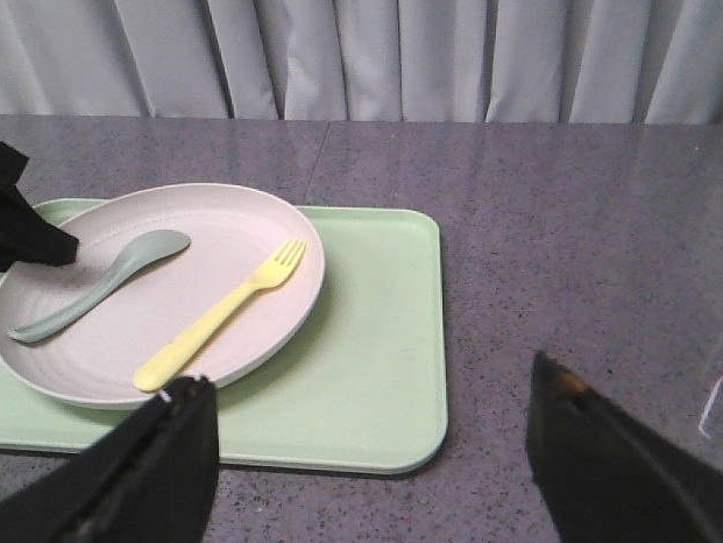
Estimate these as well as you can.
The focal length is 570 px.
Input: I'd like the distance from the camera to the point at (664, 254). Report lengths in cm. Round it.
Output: 48 centimetres.
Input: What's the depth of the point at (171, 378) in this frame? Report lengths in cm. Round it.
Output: 37 centimetres.
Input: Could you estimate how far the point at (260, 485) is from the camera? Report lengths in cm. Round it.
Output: 31 centimetres.
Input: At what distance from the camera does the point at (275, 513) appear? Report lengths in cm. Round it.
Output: 30 centimetres.
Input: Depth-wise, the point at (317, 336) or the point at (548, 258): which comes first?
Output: The point at (317, 336).
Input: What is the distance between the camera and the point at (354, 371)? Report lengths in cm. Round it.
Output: 38 centimetres.
